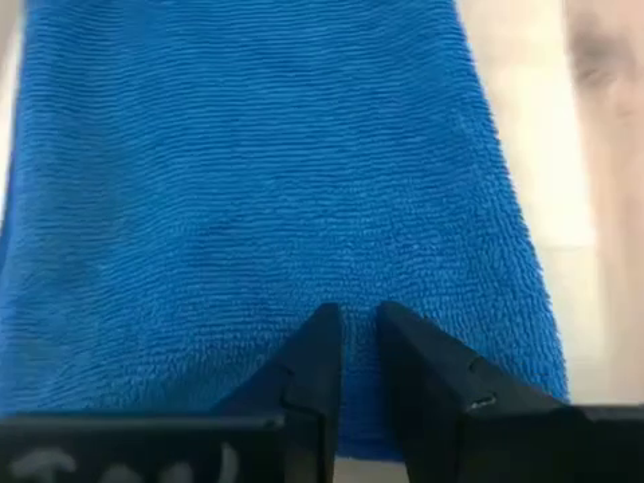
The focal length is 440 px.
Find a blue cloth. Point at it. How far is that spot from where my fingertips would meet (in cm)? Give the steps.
Where the fingertips would meet: at (359, 317), depth ≈ 10.9 cm
Blue cloth: at (258, 173), depth ≈ 12.2 cm
Forward = object depth − fingertip depth = 12.2 − 10.9 = 1.3 cm
Right of the fingertips ≈ -2.7 cm
Down from the fingertips ≈ -3.8 cm
Total distance = √(forward² + right² + down²) = √(1.3² + (-2.7)² + (-3.8)²) = 4.8 cm
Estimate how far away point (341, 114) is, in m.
0.127
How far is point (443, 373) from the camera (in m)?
0.068
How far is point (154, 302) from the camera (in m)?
0.111
